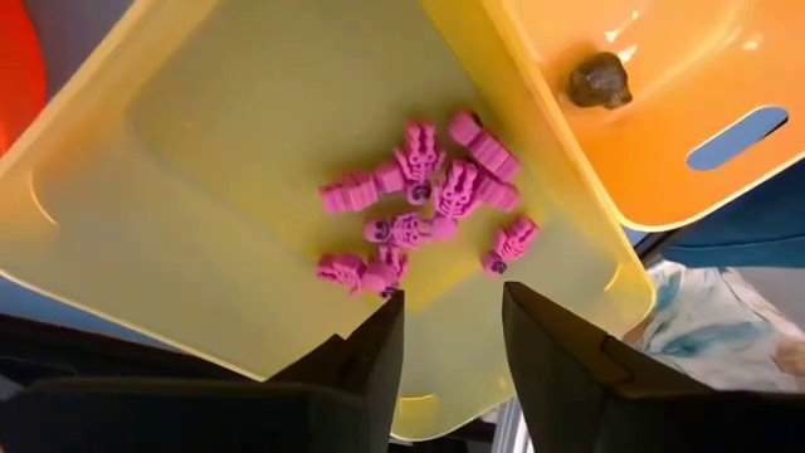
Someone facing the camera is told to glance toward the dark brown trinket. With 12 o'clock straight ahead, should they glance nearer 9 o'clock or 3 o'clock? 9 o'clock.
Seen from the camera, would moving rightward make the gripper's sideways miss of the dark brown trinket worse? No.
